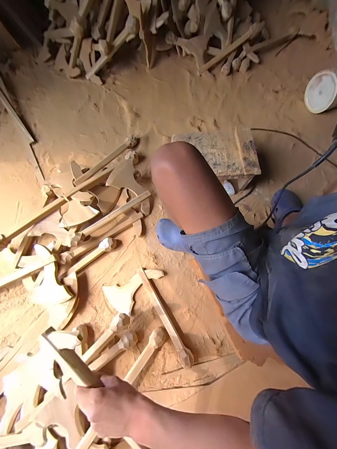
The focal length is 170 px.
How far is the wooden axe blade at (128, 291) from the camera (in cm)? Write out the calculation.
Edges: (156, 269), (119, 313)
Actual span ≈ 23.1 cm
Span in pixels = sqrt((156 - 119)^2 + (313 - 269)^2) = 57 px
Distance from the camera = focal length * actual span / span in pixels = 170 * 23.1 / 57 = 68.9 cm
